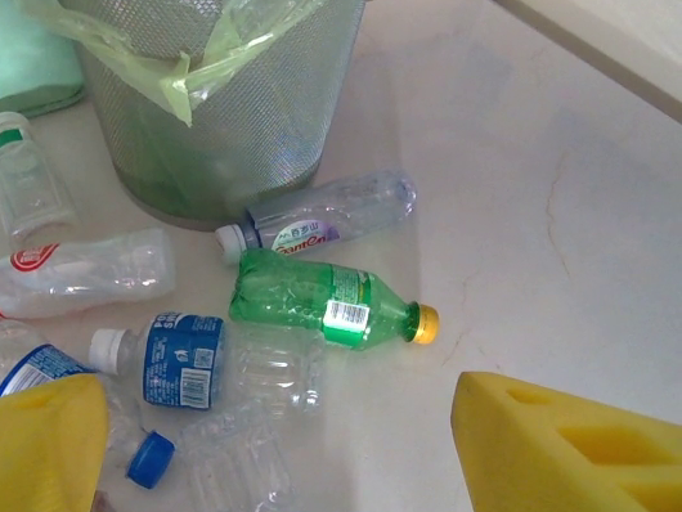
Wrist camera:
Operator: Would it be wrong to say the gripper is to the right of the green bottle @ (345, 302) in the wrist camera image?
Robot: yes
Operator: If only the right half of the picture were blacked out, would the blue label @ (183, 341) be mostly blacked out too?
Robot: no
Operator: If a grasp were aimed at the exact centre of this view, on which side of the gripper would the blue label @ (183, 341) be, left or right?
Robot: left
